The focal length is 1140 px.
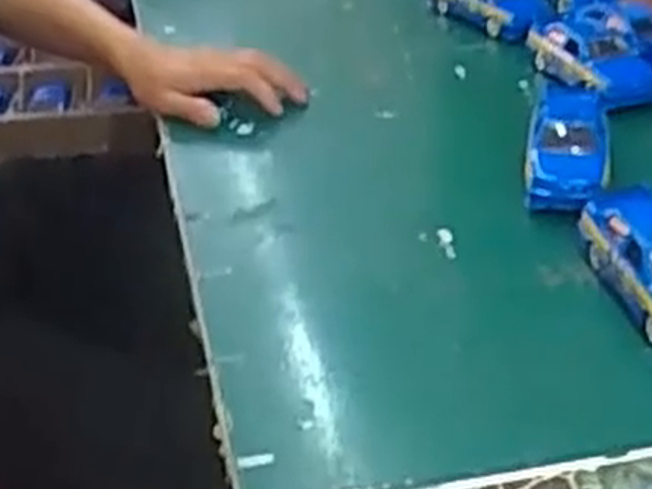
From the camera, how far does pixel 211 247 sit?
734mm

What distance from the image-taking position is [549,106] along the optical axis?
792mm

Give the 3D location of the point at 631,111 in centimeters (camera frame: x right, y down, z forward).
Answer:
(23.7, -10.4, 87.9)

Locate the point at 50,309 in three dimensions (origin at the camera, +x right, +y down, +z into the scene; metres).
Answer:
(-0.235, 0.054, 0.978)

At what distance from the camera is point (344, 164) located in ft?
2.693

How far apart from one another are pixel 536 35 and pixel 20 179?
0.500 meters

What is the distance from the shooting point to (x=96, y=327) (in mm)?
977

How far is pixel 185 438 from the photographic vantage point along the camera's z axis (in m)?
0.909

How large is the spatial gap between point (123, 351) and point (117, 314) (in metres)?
0.038

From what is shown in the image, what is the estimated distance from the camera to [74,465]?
90.5cm

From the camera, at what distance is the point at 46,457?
89.6 cm

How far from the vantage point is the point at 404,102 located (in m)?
0.900

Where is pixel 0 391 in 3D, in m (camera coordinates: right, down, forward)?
(-0.248, 0.111, 0.882)

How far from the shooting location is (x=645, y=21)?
943 mm
